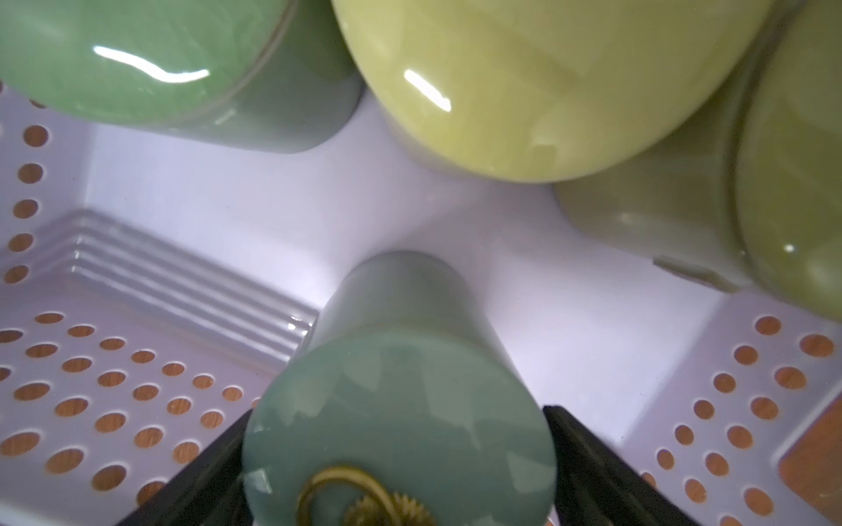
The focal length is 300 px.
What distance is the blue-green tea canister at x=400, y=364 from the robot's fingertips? About 42 millimetres straight-line.
